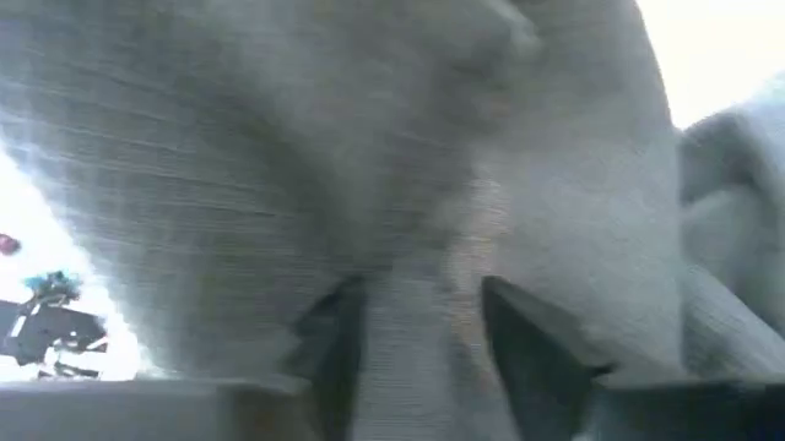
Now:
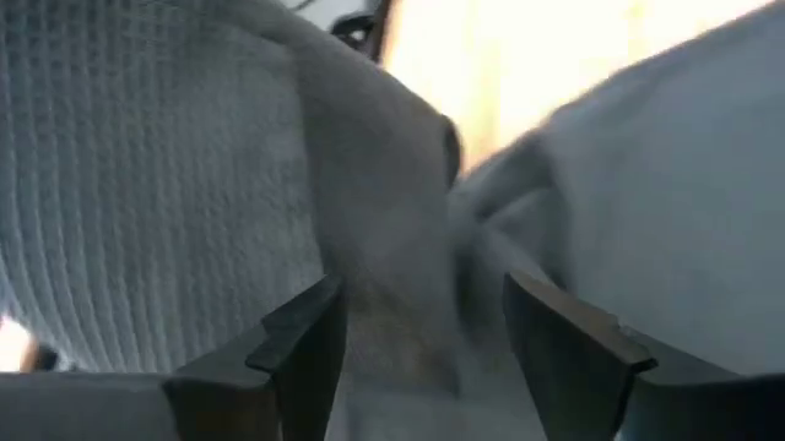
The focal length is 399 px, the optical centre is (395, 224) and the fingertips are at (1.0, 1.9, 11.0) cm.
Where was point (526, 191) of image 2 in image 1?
[714, 189]
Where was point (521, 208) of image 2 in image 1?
[706, 214]
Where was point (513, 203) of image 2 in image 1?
[701, 202]
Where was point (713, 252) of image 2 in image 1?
out of view
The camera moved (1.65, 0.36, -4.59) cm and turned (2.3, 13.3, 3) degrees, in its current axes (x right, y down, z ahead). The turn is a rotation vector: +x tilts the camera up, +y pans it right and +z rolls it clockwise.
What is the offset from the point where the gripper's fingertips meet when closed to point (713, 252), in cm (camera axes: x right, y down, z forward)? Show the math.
Match in image 1: out of view, so can't triangulate
Depth by eye ≈ 20.7 cm
Right of the camera ≈ 16.7 cm
Down from the camera ≈ 1.5 cm
Offset = (right, down, depth) − fingertips = (16.7, 1.5, 20.7) − (1.0, 1.9, 11.0) = (15.7, -0.4, 9.7) cm
Is that point where the fingertips would close? no
